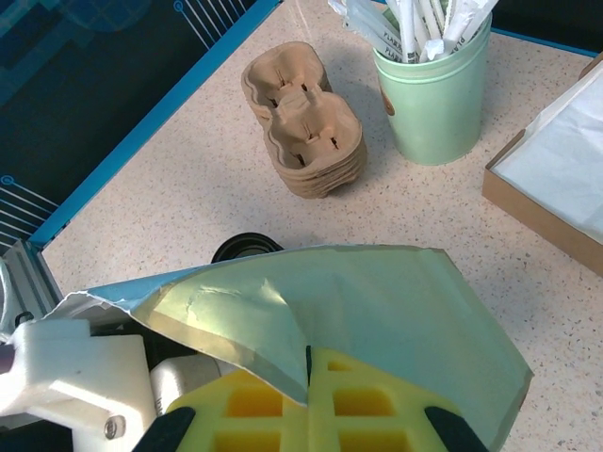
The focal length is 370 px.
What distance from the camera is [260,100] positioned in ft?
1.556

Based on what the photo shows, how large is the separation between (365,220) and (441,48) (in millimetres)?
218

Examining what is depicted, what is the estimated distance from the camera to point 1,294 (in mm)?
643

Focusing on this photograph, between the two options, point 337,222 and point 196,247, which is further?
point 196,247

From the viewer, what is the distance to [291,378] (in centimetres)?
7.3

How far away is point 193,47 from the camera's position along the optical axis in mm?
722

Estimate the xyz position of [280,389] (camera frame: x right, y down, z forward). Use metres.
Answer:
(-0.004, 0.030, 0.069)

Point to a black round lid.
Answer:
(247, 249)

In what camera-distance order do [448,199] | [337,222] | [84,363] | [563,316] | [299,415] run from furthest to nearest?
[337,222] > [448,199] > [563,316] > [84,363] > [299,415]

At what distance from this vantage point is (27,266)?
648mm

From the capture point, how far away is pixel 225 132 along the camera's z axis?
607 millimetres

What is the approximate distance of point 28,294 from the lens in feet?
2.020

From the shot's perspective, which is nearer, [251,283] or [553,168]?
[251,283]

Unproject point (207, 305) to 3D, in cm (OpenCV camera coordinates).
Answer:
(-2.2, 1.7, 8.5)

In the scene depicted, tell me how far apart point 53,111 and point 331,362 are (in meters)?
0.726

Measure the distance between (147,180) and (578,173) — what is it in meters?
0.598

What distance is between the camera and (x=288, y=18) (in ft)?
2.225

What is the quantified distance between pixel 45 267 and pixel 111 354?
0.666 metres
